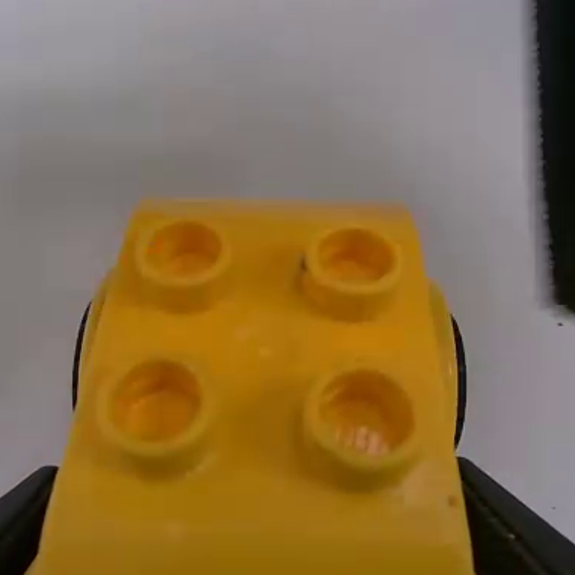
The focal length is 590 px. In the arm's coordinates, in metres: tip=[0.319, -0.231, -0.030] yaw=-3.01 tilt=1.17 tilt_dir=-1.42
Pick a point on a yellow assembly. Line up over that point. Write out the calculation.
Yellow assembly: pixel (245, 444)
Spot straight below the gripper: (251, 497)
Gap right in the picture ≈ 0.000 m
Gap up in the picture ≈ -0.007 m (measured in the arm's xy plane; from this camera angle, the point appears above the landing spot)
Picture right, in the arm's axes = (cos(yaw), sin(yaw)) = (cos(-3.01), sin(-3.01)) = (-0.991, -0.131)
Picture up, in the arm's axes = (-sin(yaw), cos(yaw)) = (0.131, -0.991)
Move = gap right × picture right + gap up × picture up = 0.000 × (-0.991, -0.131) + (-0.007) × (0.131, -0.991) = (-0.001, 0.007) m
Target = tip + move = (0.319, -0.231) + (-0.001, 0.007) = (0.318, -0.224) m
Distance to move = √((-0.001)² + 0.007²) = 0.007 m
Lined up before the move (within 0.02 m)? 0.007 < 0.02, so yes
